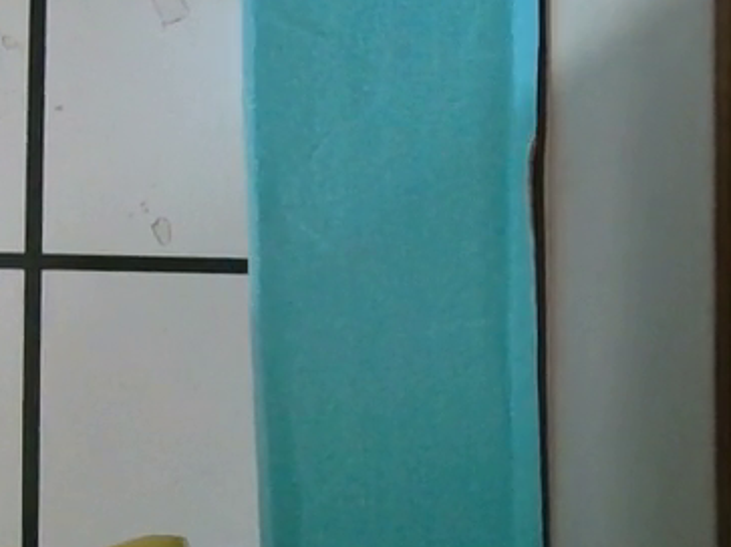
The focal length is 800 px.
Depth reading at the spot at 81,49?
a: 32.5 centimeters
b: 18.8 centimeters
b
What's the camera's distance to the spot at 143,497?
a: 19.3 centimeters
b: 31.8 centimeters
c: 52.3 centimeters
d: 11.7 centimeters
a
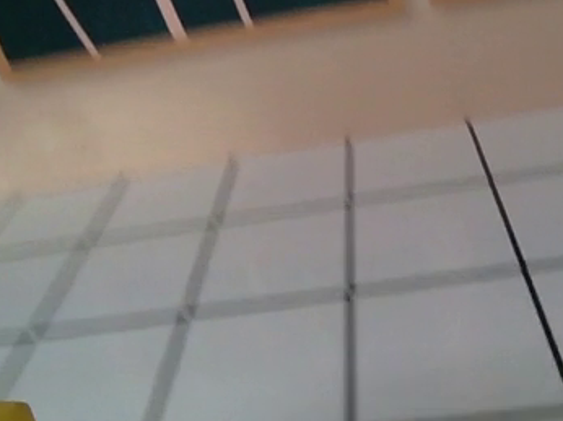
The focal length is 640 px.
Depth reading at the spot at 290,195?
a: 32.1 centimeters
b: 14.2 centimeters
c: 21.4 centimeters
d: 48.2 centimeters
d
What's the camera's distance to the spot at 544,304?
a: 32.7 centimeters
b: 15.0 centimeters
a
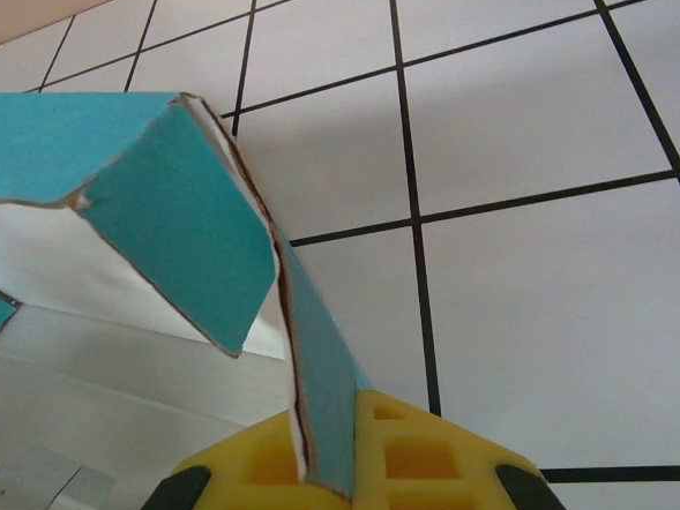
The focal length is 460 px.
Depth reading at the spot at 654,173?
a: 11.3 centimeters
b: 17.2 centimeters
b
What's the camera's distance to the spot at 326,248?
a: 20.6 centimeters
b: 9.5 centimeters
a
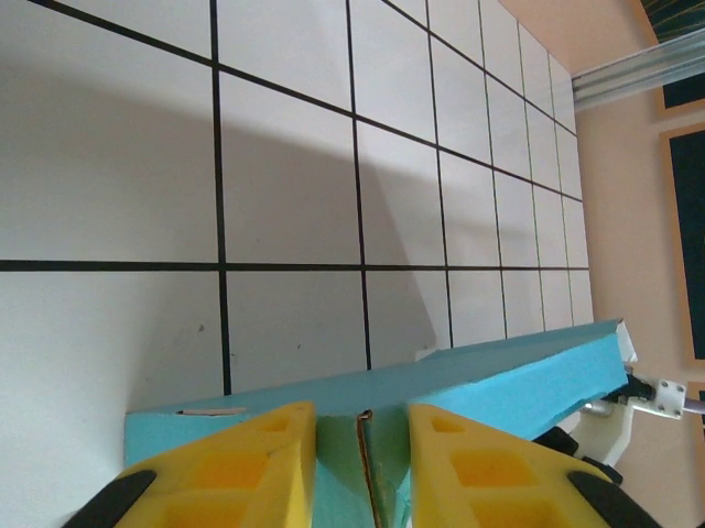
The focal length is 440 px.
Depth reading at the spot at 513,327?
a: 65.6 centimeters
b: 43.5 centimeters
b
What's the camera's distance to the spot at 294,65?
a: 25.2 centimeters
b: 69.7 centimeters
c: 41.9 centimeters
a
